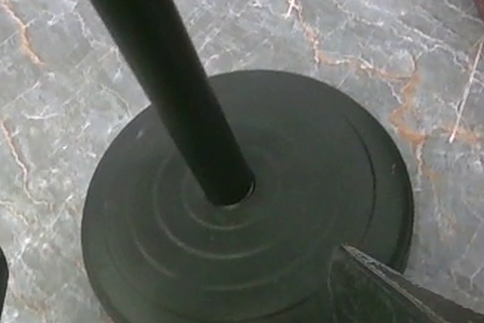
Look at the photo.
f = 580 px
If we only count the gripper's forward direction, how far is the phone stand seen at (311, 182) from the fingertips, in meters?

0.038 meters

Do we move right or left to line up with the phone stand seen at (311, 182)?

right

